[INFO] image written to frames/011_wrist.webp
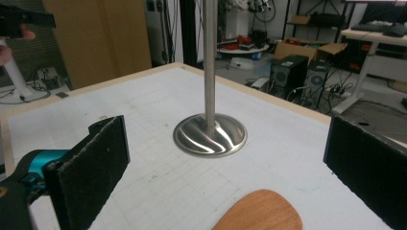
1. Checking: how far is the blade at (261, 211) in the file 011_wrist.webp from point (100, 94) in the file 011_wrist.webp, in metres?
0.53 m
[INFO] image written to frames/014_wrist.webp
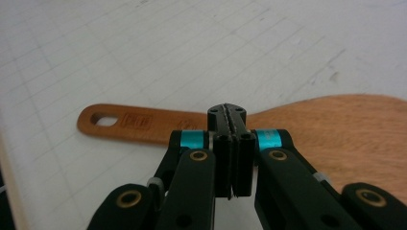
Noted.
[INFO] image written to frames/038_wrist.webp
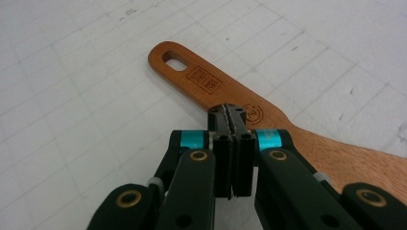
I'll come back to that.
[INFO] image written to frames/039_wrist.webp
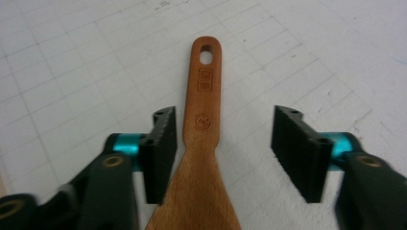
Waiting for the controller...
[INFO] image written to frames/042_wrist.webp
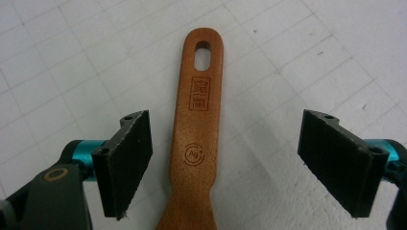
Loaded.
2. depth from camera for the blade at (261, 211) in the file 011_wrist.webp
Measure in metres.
0.26 m
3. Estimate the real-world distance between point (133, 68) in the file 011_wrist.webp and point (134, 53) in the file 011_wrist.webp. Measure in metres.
0.15 m
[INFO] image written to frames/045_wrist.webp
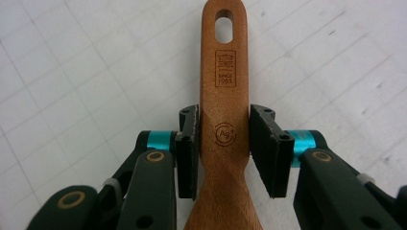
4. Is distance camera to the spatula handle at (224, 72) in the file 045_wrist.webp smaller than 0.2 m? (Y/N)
Y
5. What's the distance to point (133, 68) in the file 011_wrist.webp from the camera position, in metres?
2.09 m
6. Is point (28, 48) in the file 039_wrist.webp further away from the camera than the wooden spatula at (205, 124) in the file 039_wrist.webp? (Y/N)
Y
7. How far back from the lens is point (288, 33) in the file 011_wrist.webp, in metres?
3.30 m
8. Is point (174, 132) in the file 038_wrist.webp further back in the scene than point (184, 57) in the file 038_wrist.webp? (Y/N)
N
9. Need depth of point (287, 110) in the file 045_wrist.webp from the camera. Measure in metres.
0.12 m
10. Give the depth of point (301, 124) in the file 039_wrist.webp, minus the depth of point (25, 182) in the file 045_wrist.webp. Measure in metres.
-0.04 m
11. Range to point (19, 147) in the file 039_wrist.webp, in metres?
0.14 m
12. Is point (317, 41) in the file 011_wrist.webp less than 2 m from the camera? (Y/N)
N
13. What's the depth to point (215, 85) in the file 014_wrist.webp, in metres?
0.15 m
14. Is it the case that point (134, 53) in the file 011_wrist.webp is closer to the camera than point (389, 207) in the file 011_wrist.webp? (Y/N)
N
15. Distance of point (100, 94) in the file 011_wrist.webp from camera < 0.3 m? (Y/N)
N
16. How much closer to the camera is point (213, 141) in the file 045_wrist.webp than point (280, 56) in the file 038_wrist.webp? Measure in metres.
0.04 m
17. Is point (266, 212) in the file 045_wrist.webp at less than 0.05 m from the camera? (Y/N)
N
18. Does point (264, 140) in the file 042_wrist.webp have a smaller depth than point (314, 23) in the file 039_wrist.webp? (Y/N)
Y
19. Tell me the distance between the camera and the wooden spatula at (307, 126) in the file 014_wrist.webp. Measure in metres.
0.13 m
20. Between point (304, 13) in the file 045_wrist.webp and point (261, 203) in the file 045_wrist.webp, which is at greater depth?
point (304, 13) in the file 045_wrist.webp
